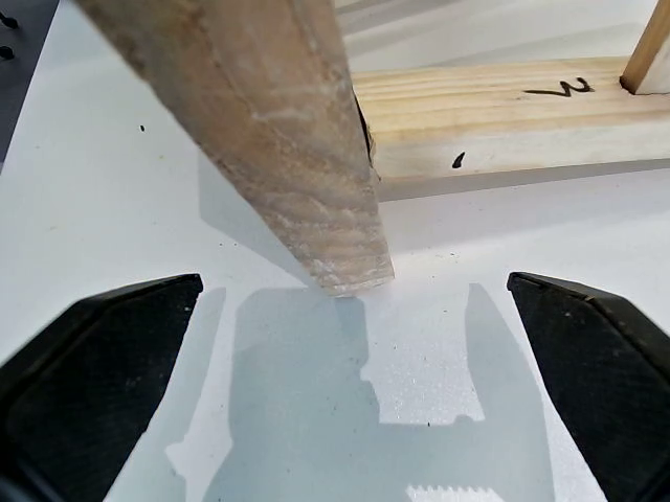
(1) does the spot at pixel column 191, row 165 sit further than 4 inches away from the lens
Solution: yes
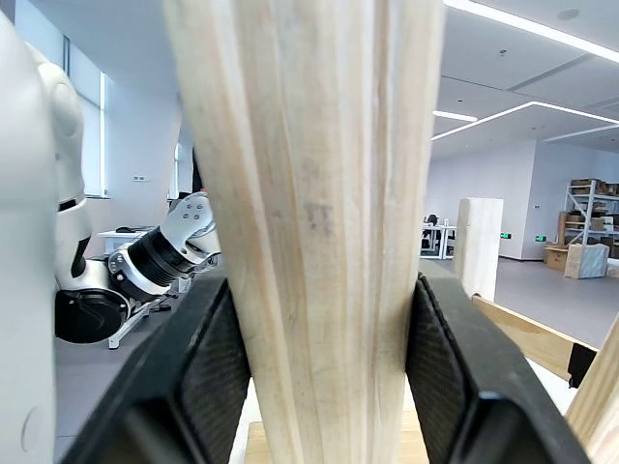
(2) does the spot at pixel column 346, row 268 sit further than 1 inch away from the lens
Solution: yes
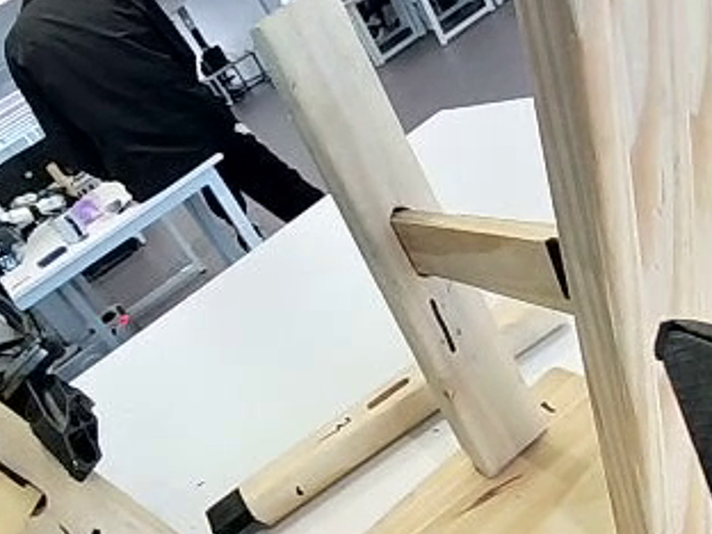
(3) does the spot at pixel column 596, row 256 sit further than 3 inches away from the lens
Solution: yes
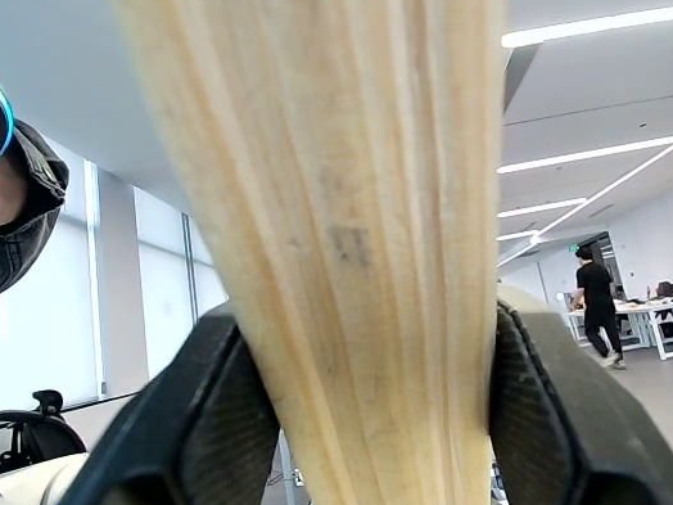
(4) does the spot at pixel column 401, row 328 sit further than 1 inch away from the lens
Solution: yes
